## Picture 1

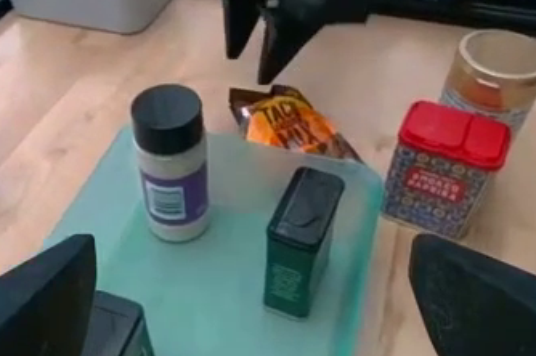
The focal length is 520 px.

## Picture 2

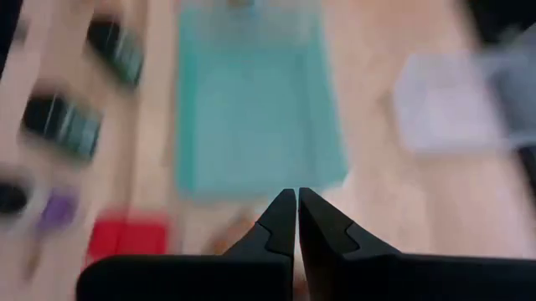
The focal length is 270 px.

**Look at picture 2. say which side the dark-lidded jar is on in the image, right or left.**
Left

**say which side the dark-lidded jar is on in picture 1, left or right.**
Left

